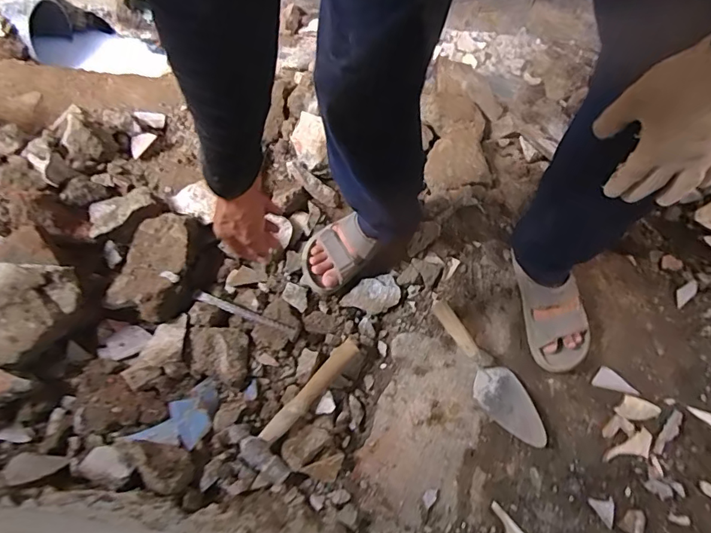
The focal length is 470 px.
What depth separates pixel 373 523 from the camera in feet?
2.641

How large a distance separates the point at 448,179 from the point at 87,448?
0.866m

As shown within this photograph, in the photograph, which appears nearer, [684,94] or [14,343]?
[684,94]

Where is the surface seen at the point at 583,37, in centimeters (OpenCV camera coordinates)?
(60.4, -60.7, 124.6)

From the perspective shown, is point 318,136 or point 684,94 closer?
point 684,94

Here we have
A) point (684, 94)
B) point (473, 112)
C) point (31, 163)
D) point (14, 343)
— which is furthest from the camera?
point (473, 112)

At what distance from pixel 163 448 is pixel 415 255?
23.56 inches

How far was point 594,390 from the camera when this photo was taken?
2.962 ft

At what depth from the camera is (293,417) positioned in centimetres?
83.4

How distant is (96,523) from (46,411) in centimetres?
24.7

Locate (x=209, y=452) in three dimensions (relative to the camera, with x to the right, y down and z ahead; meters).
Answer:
(-0.253, 0.324, 0.810)

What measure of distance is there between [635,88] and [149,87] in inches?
42.42

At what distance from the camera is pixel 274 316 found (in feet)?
2.951

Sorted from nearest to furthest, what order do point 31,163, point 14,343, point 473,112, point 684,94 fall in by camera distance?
point 684,94
point 14,343
point 31,163
point 473,112

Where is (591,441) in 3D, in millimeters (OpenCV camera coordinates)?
(440, 327, 871)

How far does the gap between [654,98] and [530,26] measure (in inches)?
36.49

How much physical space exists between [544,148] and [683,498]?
0.730m

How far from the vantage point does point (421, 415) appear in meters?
0.882

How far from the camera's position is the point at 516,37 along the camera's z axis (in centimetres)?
126.7

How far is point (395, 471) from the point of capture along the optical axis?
2.777ft

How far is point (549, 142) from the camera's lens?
3.452 feet

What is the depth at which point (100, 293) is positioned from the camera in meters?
0.902
